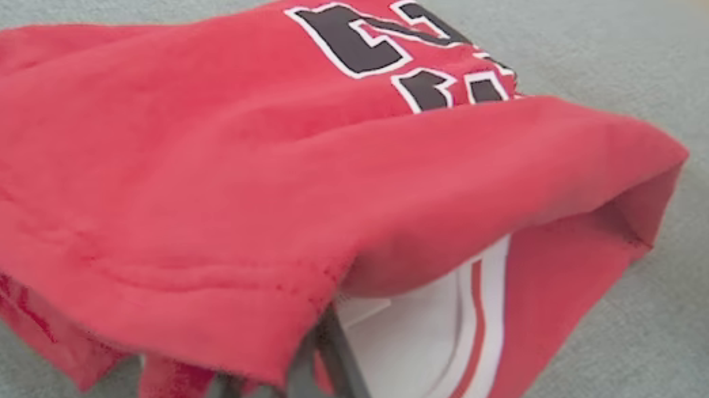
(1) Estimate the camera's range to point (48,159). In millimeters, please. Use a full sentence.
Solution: Looking through the camera, point (48,159) is about 172 mm away.
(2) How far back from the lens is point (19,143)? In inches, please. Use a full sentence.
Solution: The depth of point (19,143) is 6.9 in.
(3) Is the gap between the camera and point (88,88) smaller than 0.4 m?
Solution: yes
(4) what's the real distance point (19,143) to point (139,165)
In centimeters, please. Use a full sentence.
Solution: The distance separating point (19,143) and point (139,165) is roughly 3.4 cm.
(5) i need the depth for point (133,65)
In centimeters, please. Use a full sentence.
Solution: Looking through the camera, point (133,65) is about 20.5 cm away.
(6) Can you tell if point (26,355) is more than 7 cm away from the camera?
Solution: yes
